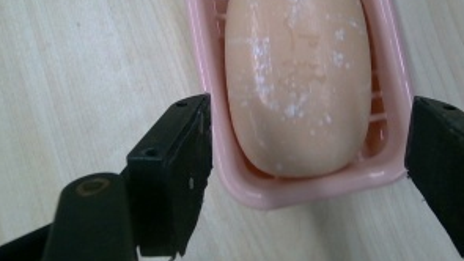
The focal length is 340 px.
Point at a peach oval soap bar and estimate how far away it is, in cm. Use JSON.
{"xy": [298, 68], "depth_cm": 12.7}
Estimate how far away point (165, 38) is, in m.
0.173
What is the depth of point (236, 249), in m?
0.165
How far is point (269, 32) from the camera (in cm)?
12.9
